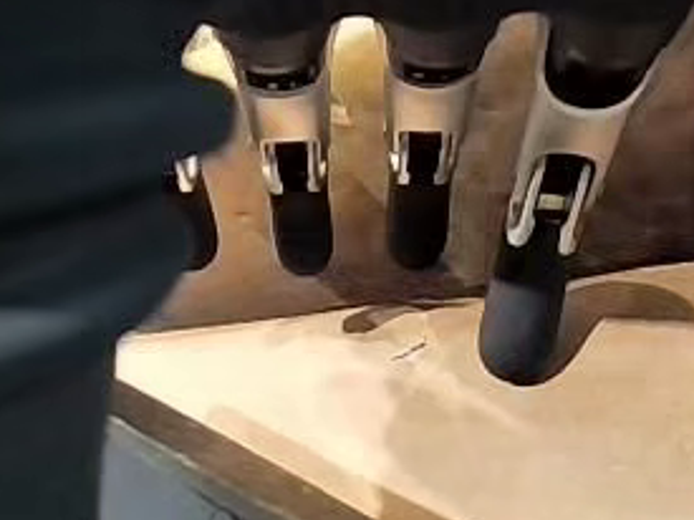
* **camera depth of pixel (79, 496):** 6 cm
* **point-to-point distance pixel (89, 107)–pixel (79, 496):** 3 cm
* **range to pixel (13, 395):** 5 cm
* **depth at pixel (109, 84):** 6 cm
